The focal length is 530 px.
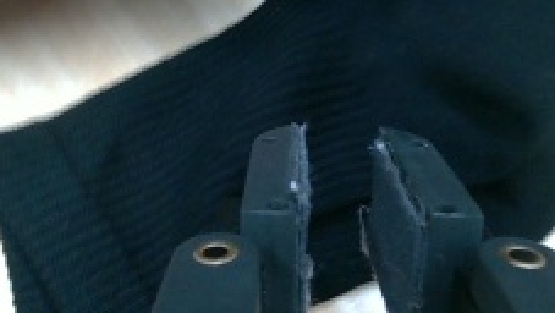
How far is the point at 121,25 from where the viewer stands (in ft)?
0.564

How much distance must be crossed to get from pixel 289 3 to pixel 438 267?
0.362 feet

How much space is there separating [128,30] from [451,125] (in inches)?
4.10

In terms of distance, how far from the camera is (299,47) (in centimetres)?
15.4

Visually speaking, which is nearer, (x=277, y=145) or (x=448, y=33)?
(x=277, y=145)

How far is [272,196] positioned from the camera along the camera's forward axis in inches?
3.16

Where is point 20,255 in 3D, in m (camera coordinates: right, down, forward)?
(-0.057, 0.022, 0.120)

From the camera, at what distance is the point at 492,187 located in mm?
139

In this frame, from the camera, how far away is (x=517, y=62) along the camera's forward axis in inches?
6.20

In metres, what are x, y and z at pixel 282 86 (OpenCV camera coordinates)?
(0.001, -0.019, 0.145)

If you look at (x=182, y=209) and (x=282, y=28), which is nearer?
(x=182, y=209)

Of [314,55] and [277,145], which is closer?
[277,145]

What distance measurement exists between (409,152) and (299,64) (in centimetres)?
6.4

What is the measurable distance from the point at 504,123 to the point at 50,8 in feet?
0.481

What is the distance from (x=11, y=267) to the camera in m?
0.121

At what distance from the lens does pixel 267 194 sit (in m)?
0.082

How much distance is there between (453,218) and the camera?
0.243 ft
